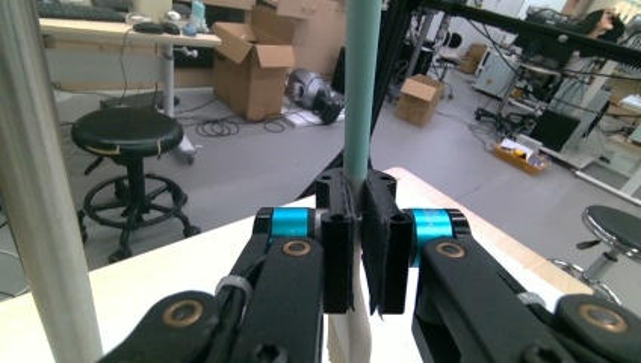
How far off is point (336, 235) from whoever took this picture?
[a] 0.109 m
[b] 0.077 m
[b] 0.077 m
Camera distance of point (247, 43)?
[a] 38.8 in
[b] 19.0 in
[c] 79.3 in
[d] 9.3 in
[c] 79.3 in
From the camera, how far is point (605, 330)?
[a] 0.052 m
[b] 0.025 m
[a] 0.052 m
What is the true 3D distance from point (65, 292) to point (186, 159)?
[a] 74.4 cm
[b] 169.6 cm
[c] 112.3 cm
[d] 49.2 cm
[b] 169.6 cm
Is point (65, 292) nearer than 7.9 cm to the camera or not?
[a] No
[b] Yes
[a] No
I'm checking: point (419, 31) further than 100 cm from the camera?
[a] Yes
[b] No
[a] Yes
